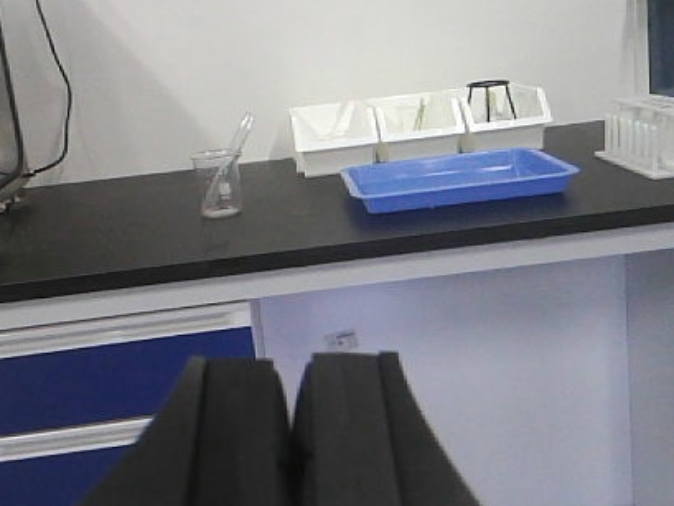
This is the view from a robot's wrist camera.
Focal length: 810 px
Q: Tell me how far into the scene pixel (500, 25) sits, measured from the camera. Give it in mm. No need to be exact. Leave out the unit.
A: 1720
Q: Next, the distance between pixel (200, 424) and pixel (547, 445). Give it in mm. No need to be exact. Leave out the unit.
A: 1565
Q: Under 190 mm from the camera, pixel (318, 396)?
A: yep
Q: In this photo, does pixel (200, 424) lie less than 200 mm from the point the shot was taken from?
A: yep
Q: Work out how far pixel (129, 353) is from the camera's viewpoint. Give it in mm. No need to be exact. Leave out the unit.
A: 1077
